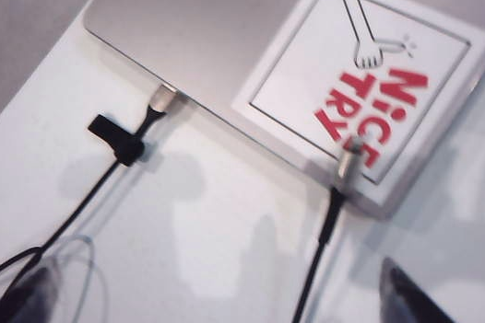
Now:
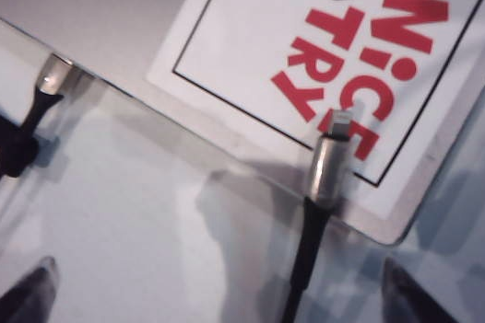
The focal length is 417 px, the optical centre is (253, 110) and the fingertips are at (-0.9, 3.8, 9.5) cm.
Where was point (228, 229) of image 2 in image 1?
[275, 207]
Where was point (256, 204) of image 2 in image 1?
[296, 192]
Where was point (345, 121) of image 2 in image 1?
[360, 144]
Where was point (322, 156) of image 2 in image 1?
[344, 164]
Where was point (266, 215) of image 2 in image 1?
[302, 202]
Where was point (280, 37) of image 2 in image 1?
[322, 87]
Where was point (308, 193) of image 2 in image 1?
[334, 184]
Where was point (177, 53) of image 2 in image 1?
[253, 92]
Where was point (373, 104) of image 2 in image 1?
[378, 134]
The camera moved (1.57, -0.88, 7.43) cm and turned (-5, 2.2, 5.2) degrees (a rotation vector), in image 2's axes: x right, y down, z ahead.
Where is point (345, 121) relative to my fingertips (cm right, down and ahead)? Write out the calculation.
In image 1: (360, 144)
Lens distortion: small
Corrected for the turn = (360, 144) rotated by (5, -2.2, -5.2) degrees = (344, 98)
Shift in y = 98 - 121 = -23 px
Pixels from centre = 98 - 110 = -12 px
Depth = (focal length * move down - pixels from centre * move ahead) / shift = (417 * (-0.88) - (-12) * 7.43) / (-23) = (-366.96 - (-89.16)) / (-23) = -277.8 / (-23) = 12.1 cm
Right of the camera = (x - centre x) * depth / focal length = (345 - 253) * 12.1 / 417 = 2.7 cm
Down from the camera = (y - centre y) * depth / focal length = (121 - 110) * 12.1 / 417 = 0.3 cm
Offset = (right, down, depth) - fingertips = (2.7, 0.3, 12.1) - (-0.9, 3.8, 9.5) = (3.6, -3.5, 2.6) cm
Between the fingers? no
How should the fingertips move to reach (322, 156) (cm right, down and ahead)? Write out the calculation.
In image 1: (344, 164)
Lens distortion: small
Corrected for the turn = (344, 164) rotated by (5, -2.2, -5.2) degrees = (330, 119)
Shift in y = 119 - 156 = -37 px
Pixels from centre = 119 - 110 = 9 px
Depth = (focal length * move down - pixels from centre * move ahead) / shift = (417 * (-0.88) - 9 * 7.43) / (-37) = (-366.96 - 66.87) / (-37) = -433.83 / (-37) = 11.7 cm
Right of the camera = (x - centre x) * depth / focal length = (322 - 253) * 11.7 / 417 = 1.9 cm
Down from the camera = (y - centre y) * depth / focal length = (156 - 110) * 11.7 / 417 = 1.3 cm
Offset = (right, down, depth) - fingertips = (1.9, 1.3, 11.7) - (-0.9, 3.8, 9.5) = (2.8, -2.5, 2.2) cm
Between the fingers? no
